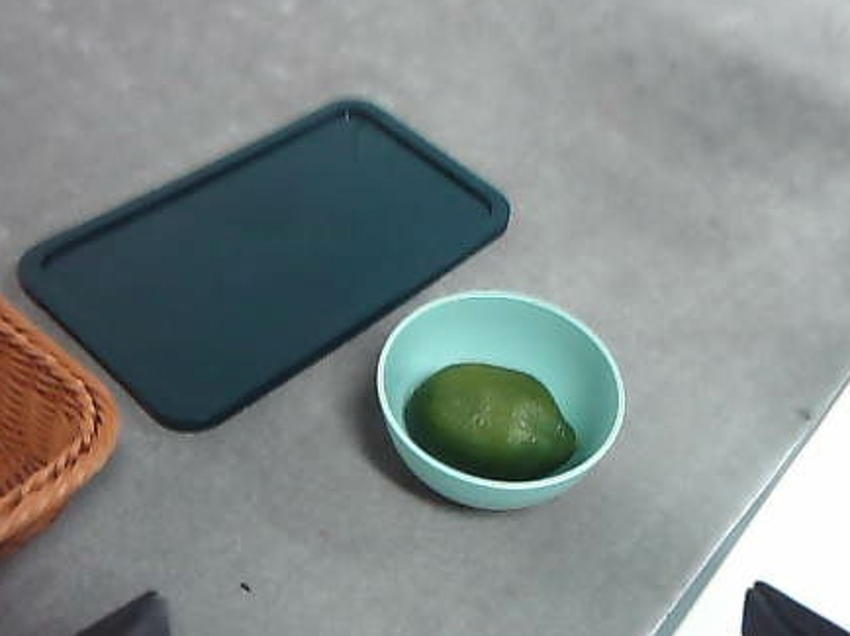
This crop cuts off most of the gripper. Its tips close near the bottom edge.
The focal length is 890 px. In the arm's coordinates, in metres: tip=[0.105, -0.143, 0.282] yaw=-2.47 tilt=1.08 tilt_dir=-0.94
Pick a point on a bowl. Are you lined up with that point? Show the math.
Bowl: at (512, 329)
Spot straight below the gripper: below the picture
Gap right in the picture: about 0.045 m
Gap up in the picture: about 0.281 m
Picture right, in the arm's axes = (cos(yaw), sin(yaw)) = (cos(-2.47), sin(-2.47)) = (-0.783, -0.622)
Picture up, in the arm's axes = (-sin(yaw), cos(yaw)) = (0.622, -0.783)
Move = gap right * picture right + gap up * picture up = 0.045 * (-0.783, -0.622) + 0.281 * (0.622, -0.783) = (0.140, -0.248) m
Target = tip + move = (0.105, -0.143) + (0.140, -0.248) = (0.245, -0.391) m
Length of the move = sqrt(0.140^2 + (-0.248)^2) = 0.285 m
Lined up (within 0.02 m)? 0.285 >= 0.02, so no
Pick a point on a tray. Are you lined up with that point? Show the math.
Tray: at (234, 274)
Spot straight below the gripper: below the picture
Gap right in the picture: about -0.114 m
Gap up in the picture: about 0.341 m
Picture right, in the arm's axes = (cos(yaw), sin(yaw)) = (cos(-2.47), sin(-2.47)) = (-0.783, -0.622)
Picture up, in the arm's axes = (-sin(yaw), cos(yaw)) = (0.622, -0.783)
Move = gap right * picture right + gap up * picture up = -0.114 * (-0.783, -0.622) + 0.341 * (0.622, -0.783) = (0.301, -0.196) m
Target = tip + move = (0.105, -0.143) + (0.301, -0.196) = (0.406, -0.339) m
Length of the move = sqrt(0.301^2 + (-0.196)^2) = 0.359 m
Lined up (within 0.02 m)? 0.359 >= 0.02, so no
